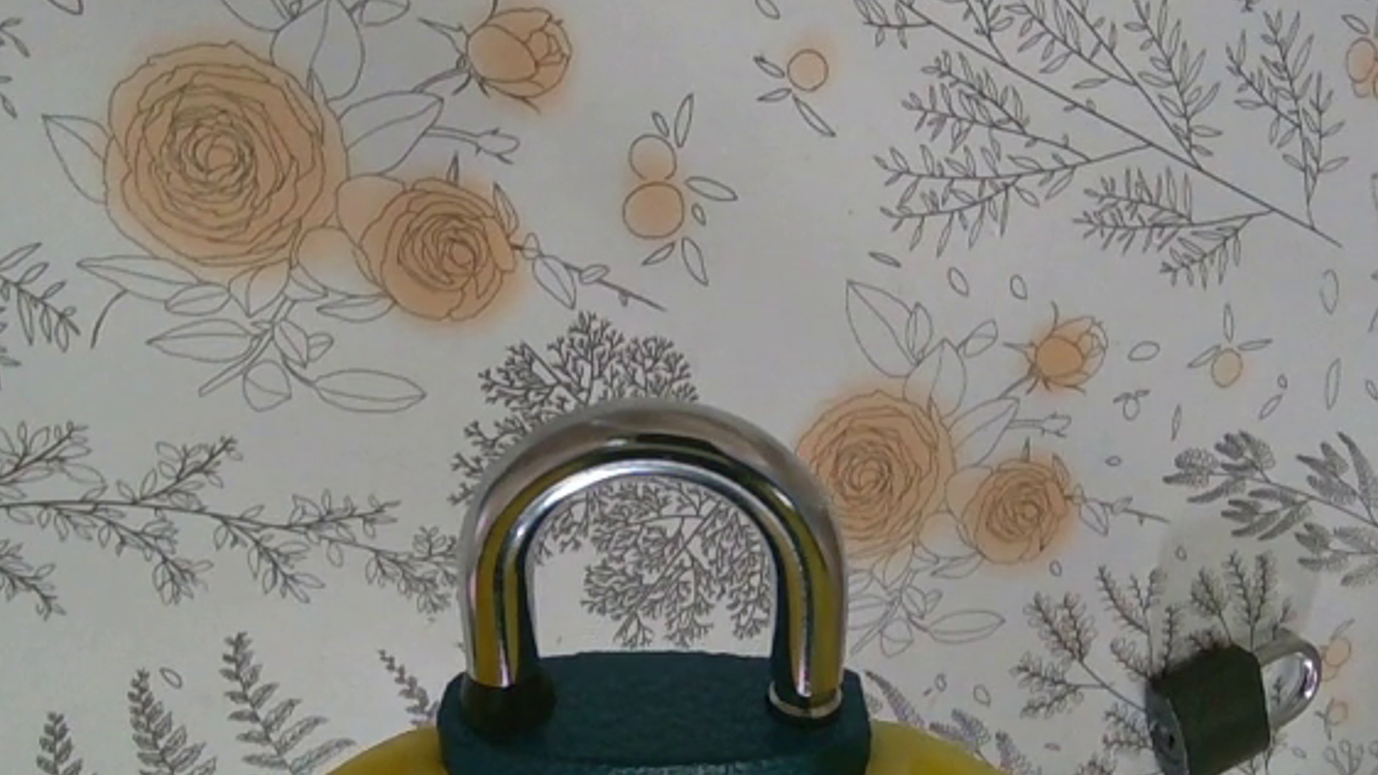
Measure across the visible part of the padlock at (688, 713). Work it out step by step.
Physical size ≈ 3.7 cm
Edges: (440, 713), (866, 713)
Apparent size = 866 - 440 = 426 px
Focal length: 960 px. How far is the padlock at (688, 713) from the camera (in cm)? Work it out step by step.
Distance from the camera = focal length × physical size / apparent size = 960 × 3.7 / 426 = 8.3 cm
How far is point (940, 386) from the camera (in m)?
0.217
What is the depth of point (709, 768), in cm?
7.6
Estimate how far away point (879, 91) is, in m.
0.198
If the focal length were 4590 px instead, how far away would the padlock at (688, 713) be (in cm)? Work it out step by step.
Distance from the camera = focal length × physical size / apparent size = 4590 × 3.7 / 426 = 39.9 cm
